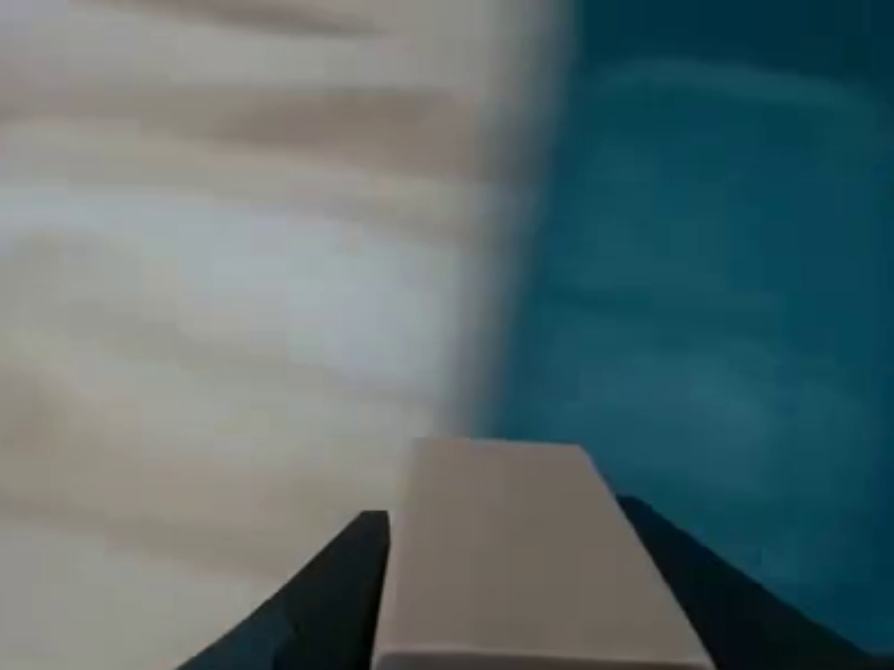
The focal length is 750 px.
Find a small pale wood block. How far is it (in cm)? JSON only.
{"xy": [541, 664], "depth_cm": 6.0}
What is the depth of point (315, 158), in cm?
27.8
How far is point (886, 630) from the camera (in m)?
0.226
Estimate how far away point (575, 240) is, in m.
0.263
